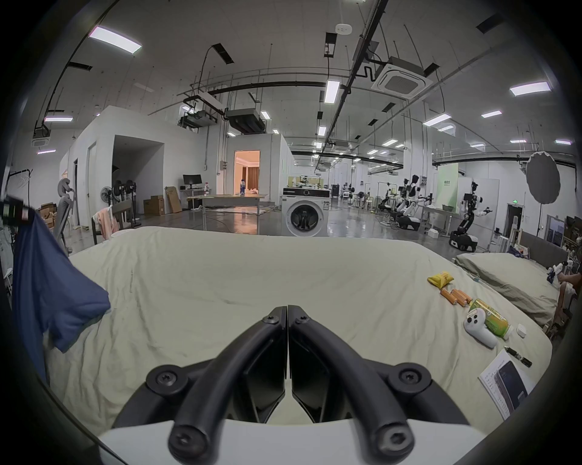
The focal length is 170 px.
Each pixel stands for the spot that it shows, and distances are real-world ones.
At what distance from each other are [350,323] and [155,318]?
454 millimetres

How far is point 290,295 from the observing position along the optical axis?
0.45 m

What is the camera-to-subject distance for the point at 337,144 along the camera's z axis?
728.5 centimetres

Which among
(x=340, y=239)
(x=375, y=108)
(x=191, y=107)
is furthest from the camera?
(x=375, y=108)

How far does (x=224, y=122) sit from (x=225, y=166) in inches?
77.19

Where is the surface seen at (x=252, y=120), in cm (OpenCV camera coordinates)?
(-137.9, -396.5, 513.2)

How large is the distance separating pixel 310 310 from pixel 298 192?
181.4 cm

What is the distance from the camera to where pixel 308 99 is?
6579 mm

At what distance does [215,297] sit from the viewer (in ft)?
1.33

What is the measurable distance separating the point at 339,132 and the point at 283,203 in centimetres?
757.1

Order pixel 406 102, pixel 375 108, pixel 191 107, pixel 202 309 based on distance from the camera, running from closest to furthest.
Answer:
pixel 202 309
pixel 191 107
pixel 406 102
pixel 375 108

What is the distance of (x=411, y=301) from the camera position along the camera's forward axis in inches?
15.72

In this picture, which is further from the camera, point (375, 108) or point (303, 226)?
point (375, 108)

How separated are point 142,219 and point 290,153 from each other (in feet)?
22.15

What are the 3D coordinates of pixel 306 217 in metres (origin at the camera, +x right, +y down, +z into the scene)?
(0.202, -0.207, 2.252)

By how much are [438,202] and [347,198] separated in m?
3.99

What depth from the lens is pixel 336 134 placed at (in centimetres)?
755.1

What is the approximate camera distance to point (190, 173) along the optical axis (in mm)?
5586

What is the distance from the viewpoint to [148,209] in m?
4.39

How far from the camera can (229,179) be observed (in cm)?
688.0

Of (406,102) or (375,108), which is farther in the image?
(375,108)

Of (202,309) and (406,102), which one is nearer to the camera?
(202,309)

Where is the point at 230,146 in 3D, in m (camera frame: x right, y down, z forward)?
(-2.585, -3.683, 6.504)
